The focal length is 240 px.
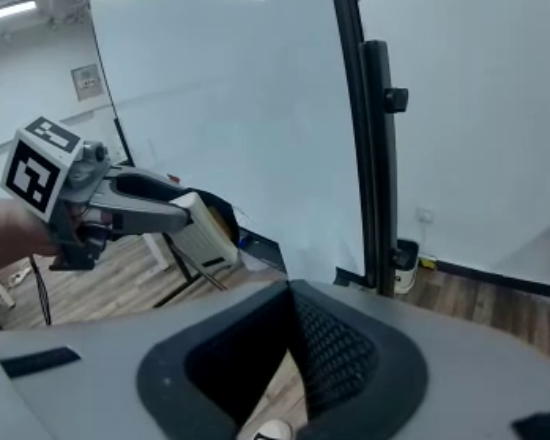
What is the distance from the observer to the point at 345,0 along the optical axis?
0.507 ft

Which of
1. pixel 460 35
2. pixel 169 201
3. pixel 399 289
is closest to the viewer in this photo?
pixel 169 201

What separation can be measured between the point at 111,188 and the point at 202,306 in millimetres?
218

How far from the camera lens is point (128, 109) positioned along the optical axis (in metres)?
0.78

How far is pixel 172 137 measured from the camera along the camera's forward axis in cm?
59.1

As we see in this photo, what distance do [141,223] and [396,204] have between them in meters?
0.29

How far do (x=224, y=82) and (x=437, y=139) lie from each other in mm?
992

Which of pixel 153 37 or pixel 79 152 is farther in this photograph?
pixel 153 37

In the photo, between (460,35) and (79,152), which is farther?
(460,35)

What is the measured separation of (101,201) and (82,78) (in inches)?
193.33

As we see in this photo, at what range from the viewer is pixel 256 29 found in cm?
23.7

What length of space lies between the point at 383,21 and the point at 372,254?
1019mm

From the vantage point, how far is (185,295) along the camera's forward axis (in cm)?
153.5

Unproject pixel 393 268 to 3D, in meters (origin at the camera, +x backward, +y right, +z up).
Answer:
(-0.308, 0.159, -0.071)

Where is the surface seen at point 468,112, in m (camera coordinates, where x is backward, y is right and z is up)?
(-0.731, 0.800, 0.402)

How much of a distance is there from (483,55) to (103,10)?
1.47 metres

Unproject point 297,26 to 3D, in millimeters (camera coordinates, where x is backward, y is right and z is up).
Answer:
(-203, 23, 209)

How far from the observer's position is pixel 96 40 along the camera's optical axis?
75.3cm

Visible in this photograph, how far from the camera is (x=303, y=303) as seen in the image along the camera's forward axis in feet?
0.32

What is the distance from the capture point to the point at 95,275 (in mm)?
1905

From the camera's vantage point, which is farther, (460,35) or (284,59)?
(460,35)

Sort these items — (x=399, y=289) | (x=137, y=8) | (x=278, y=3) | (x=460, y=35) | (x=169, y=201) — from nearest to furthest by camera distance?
(x=278, y=3)
(x=169, y=201)
(x=137, y=8)
(x=460, y=35)
(x=399, y=289)

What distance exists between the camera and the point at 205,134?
455 mm
